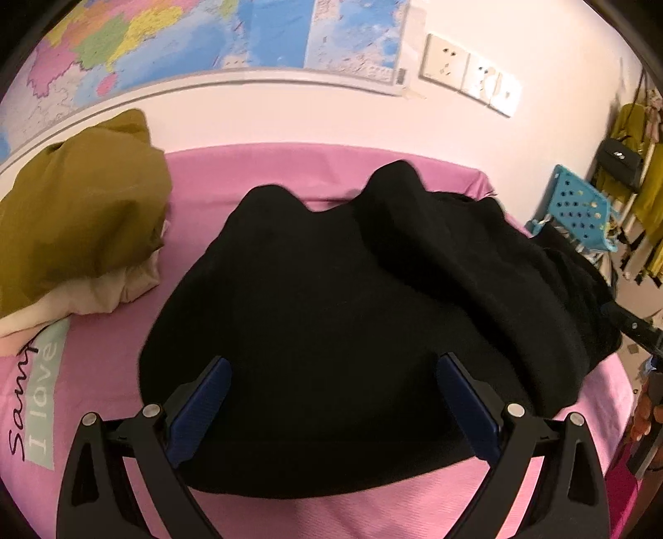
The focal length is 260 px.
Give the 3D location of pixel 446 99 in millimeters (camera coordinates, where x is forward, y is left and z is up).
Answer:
(330, -203, 321)

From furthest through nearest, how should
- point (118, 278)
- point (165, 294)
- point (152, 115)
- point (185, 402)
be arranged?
1. point (152, 115)
2. point (165, 294)
3. point (118, 278)
4. point (185, 402)

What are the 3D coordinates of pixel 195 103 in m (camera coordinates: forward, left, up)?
(0.242, 0.186, 0.239)

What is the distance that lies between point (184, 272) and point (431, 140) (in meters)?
0.445

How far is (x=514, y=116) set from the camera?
0.362m

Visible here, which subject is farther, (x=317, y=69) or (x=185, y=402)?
(x=317, y=69)

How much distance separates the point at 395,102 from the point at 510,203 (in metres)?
0.465

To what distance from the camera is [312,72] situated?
268 millimetres

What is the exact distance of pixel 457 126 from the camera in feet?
1.228

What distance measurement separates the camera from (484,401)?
0.070 metres

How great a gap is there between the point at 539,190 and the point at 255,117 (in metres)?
0.793

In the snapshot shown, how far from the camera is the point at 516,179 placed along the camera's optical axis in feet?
1.636

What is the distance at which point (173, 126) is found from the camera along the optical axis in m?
0.252

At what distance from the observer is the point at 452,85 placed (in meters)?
0.309

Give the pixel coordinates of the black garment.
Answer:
(331, 331)

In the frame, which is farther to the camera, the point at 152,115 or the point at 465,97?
the point at 465,97

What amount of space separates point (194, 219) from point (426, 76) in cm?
41.0

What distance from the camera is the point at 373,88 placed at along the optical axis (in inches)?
11.96

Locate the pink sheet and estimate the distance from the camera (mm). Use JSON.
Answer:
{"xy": [248, 174], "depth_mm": 315}
